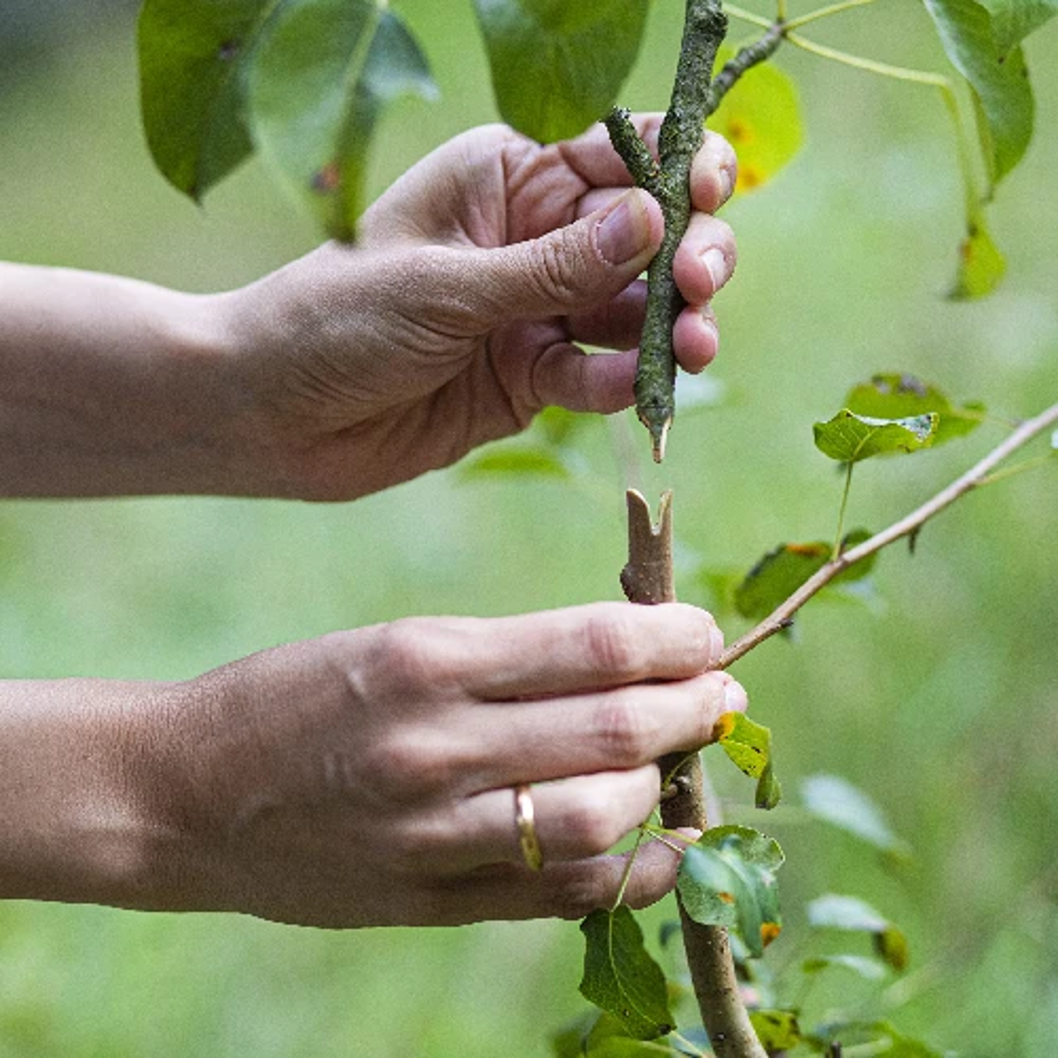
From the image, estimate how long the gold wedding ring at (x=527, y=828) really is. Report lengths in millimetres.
19 mm

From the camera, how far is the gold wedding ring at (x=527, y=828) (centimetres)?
47.5 cm

